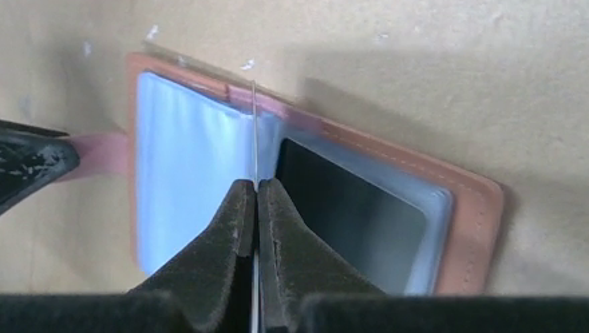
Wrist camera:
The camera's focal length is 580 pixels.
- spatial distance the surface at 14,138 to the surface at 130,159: 0.05 metres.
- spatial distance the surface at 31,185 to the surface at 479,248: 0.19 metres.
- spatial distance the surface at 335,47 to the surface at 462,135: 0.05 metres.
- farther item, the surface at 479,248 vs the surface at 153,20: The surface at 153,20.
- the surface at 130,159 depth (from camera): 0.26 metres.
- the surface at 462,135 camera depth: 0.16 metres.
